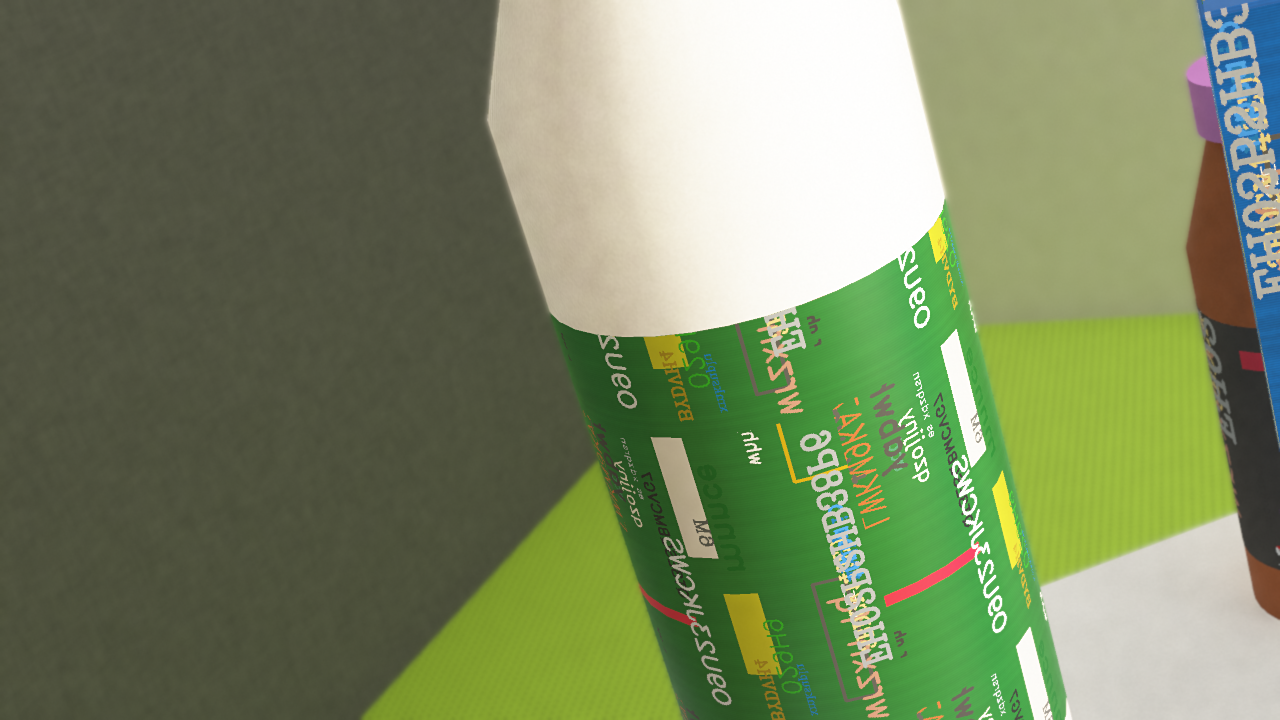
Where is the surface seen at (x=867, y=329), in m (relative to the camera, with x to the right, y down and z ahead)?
(0.039, -0.005, 0.364)

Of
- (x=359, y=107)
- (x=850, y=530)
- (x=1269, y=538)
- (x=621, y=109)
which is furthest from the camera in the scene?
(x=359, y=107)

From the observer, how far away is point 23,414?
288.6cm

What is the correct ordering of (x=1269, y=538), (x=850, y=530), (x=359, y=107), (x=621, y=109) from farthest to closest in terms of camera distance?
(x=359, y=107) > (x=1269, y=538) > (x=850, y=530) > (x=621, y=109)

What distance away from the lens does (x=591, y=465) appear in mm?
4087

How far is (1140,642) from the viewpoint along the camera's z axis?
508 mm

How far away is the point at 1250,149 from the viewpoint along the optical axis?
0.332m

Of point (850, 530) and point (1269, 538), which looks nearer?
point (850, 530)

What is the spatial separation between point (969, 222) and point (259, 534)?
155.2 cm

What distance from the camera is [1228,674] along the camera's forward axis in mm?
486

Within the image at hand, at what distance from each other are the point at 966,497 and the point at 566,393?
11.956ft

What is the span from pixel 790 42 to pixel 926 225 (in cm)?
4.5

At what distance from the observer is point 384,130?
3585 mm

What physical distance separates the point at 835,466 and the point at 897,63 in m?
0.070

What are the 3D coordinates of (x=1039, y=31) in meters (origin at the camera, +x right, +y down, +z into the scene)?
(0.719, -0.591, 3.825)

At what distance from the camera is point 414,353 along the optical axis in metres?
3.629

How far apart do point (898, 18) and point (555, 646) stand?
125.23 inches

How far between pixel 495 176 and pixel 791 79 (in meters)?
3.532

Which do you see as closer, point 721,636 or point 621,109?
point 621,109

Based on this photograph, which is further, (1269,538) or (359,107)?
(359,107)

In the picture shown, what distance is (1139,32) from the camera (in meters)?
3.741

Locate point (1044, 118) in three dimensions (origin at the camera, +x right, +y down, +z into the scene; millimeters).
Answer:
(743, -444, 3902)

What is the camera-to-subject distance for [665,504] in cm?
38.2
